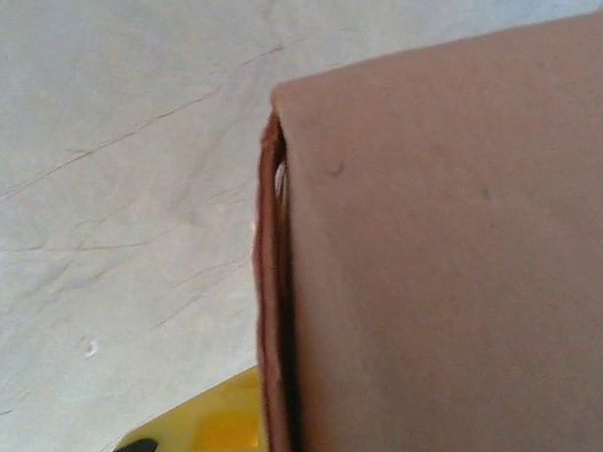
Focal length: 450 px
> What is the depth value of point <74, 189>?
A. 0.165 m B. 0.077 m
A
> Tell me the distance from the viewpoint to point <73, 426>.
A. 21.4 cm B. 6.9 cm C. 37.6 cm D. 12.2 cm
A
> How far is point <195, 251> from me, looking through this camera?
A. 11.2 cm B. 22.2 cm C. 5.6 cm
B
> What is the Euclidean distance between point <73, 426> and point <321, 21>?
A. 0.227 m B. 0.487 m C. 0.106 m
A
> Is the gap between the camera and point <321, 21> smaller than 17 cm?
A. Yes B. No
B
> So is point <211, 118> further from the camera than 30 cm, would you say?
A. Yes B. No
B
